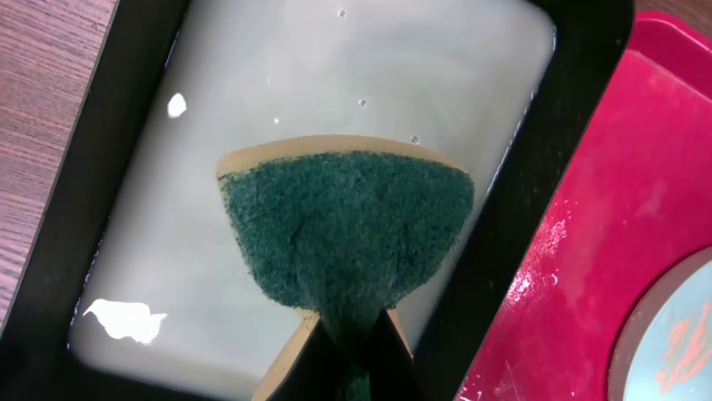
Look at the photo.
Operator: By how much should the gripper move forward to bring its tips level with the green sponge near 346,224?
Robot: Something like 0.006 meters.
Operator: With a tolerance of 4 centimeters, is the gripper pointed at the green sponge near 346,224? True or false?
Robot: True
